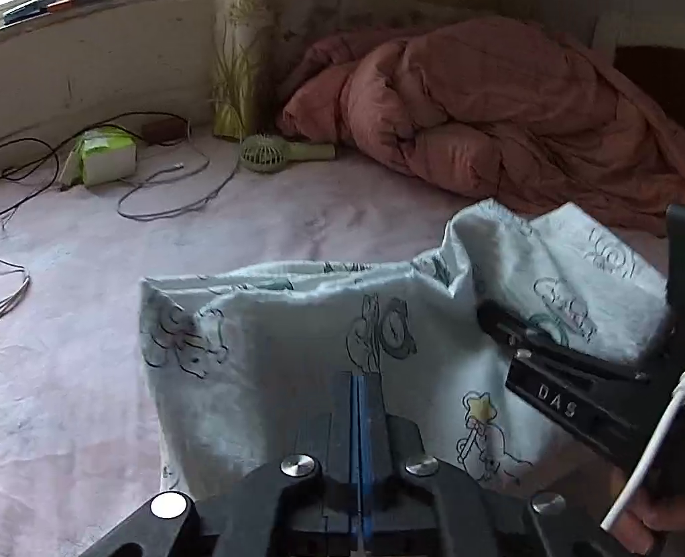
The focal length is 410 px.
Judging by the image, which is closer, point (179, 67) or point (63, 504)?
point (63, 504)

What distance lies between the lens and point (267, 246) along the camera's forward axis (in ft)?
1.58

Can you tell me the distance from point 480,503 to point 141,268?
0.45 m

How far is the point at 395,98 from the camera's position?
57.3 centimetres

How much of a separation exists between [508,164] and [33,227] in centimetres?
75.4

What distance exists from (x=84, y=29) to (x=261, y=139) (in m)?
0.48

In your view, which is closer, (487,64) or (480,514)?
(480,514)

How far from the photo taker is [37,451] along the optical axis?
0.23 meters

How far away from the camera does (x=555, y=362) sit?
15.6 cm

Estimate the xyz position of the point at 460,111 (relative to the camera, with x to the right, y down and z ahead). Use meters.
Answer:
(0.194, -0.276, 0.624)

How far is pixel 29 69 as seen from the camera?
60.2 cm

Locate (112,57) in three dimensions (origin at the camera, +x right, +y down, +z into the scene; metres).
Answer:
(-0.483, -0.462, 0.675)

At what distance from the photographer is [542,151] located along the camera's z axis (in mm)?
644

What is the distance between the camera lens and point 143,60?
707 mm

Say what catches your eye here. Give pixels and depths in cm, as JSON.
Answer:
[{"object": "bed", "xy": [17, 399], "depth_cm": 26.2}, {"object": "quilt", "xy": [519, 117], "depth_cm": 63.3}]

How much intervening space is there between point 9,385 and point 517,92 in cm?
83.5

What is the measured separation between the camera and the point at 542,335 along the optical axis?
0.584 feet

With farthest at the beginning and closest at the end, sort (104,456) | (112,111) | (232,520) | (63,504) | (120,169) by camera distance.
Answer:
(112,111) > (120,169) > (104,456) > (63,504) > (232,520)
